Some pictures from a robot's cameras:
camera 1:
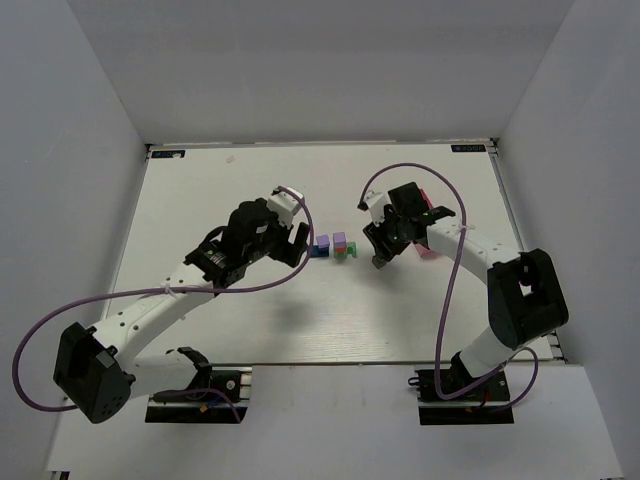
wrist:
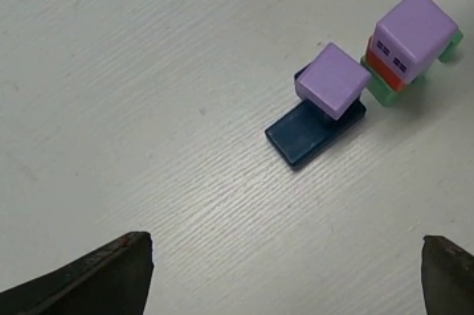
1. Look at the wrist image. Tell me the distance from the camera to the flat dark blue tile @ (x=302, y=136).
approximately 32.4 cm
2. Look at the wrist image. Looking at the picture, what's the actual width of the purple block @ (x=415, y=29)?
approximately 3.8 cm
